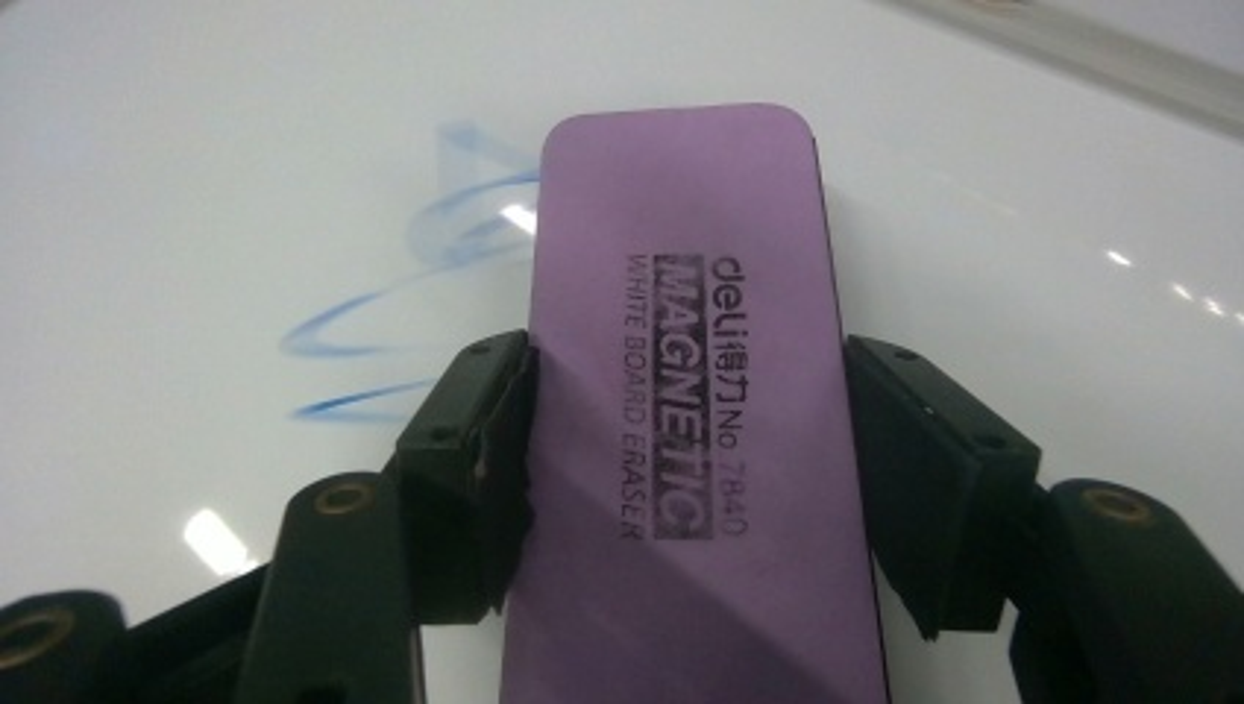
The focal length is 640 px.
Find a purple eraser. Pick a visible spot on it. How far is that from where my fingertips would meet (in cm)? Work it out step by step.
Where the fingertips would meet: pixel (671, 388), depth: about 11.2 cm
Purple eraser: pixel (693, 599), depth: about 7.8 cm
Forward = object depth - fingertip depth = 7.8 - 11.2 = -3.4 cm
Right of the fingertips: about 0.0 cm
Down from the fingertips: about 2.4 cm
Distance = sqrt(forward^2 + right^2 + down^2) = sqrt((-3.4)^2 + 0.0^2 + 2.4^2) = 4.2 cm
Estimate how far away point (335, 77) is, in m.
0.17
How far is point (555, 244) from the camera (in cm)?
9.7
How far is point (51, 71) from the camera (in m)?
0.18
